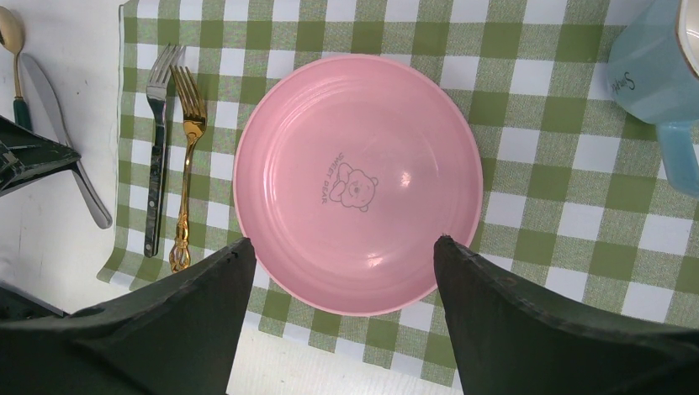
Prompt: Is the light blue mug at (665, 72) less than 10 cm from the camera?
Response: no

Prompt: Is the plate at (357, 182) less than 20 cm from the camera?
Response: no

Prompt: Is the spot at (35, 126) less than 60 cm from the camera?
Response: yes

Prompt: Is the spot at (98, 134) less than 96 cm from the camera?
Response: yes

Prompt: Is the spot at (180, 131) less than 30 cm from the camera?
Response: no

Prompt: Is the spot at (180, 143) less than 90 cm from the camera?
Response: yes

